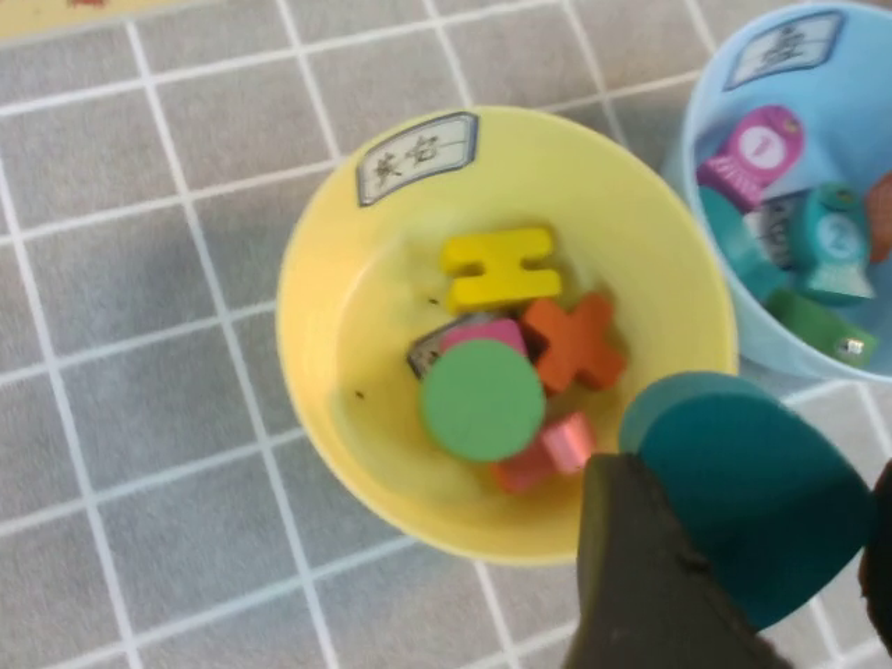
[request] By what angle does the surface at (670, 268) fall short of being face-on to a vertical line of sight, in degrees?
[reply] About 75 degrees
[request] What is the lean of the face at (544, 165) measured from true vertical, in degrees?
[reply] About 15 degrees
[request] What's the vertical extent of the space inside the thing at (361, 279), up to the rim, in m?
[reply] About 0.047 m
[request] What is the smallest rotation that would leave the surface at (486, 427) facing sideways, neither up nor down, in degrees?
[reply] About 85 degrees
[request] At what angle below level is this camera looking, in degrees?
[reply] About 72 degrees
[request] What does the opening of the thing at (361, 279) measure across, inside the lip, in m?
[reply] About 0.110 m
